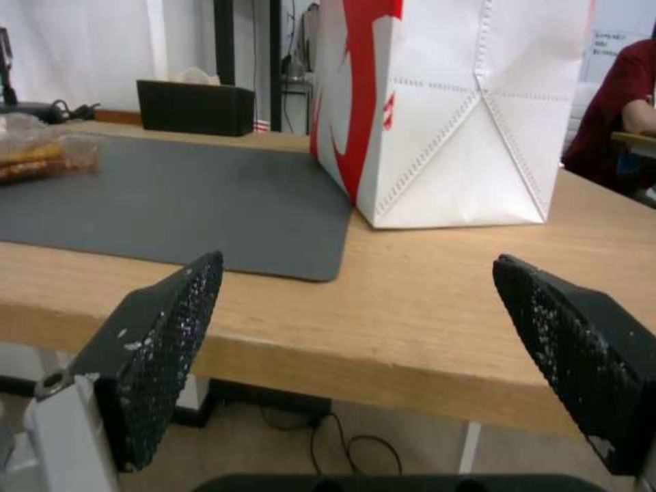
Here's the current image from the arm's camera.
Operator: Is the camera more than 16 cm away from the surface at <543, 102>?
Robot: Yes.
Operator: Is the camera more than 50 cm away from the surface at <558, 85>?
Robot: No.
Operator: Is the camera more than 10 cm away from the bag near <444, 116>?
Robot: Yes.
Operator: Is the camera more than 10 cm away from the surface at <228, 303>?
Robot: Yes.
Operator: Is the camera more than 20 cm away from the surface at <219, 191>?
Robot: Yes.
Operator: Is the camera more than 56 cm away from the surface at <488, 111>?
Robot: No.
